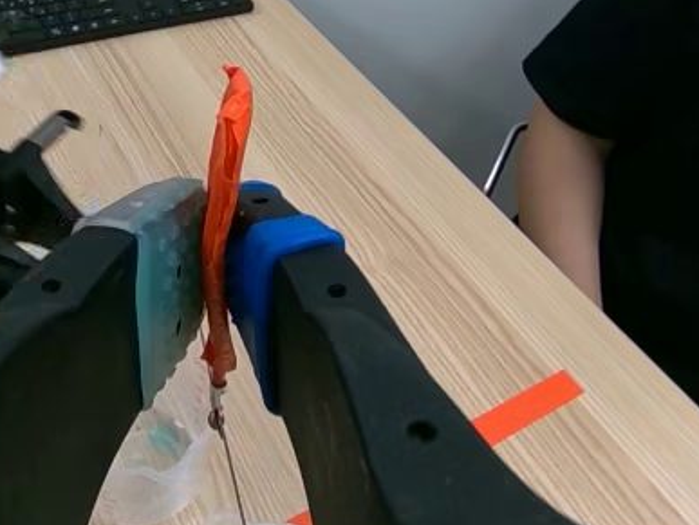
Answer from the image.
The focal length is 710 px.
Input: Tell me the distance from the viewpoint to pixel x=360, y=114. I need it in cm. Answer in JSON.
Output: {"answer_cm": 65.9}
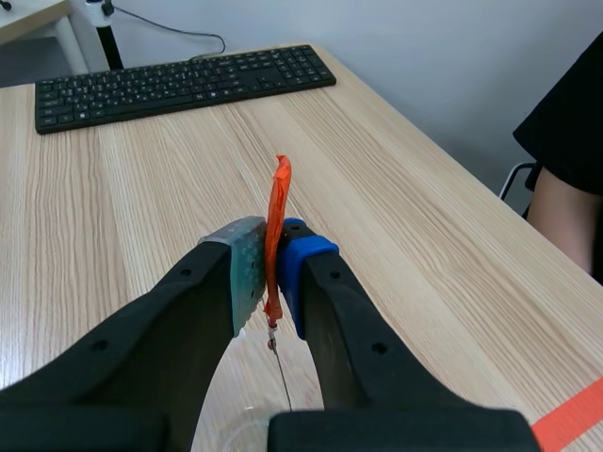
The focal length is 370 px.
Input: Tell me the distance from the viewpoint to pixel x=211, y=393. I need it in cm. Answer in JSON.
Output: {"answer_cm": 26.7}
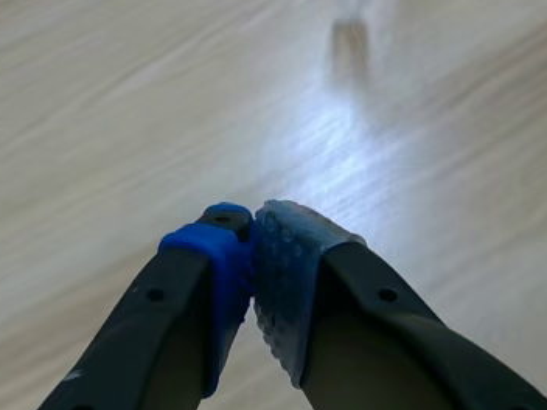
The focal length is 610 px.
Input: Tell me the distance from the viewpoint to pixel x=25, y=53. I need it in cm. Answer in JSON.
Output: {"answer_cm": 29.0}
